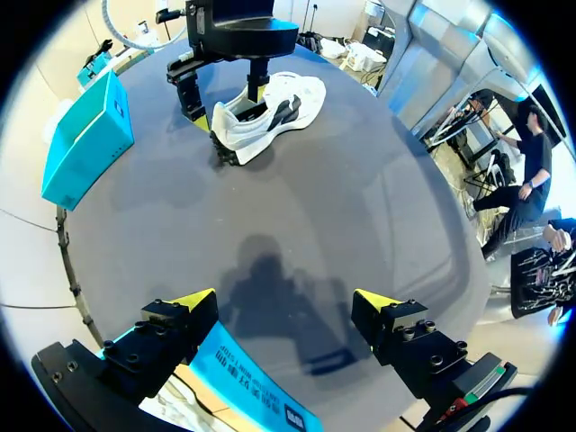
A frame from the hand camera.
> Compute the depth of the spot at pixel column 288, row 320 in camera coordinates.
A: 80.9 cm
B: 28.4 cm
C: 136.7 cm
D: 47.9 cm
B
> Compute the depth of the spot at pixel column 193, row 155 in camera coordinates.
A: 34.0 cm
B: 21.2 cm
A
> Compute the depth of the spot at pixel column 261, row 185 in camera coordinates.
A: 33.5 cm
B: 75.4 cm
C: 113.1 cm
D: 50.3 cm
A
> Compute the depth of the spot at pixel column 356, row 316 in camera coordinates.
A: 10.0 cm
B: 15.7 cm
A
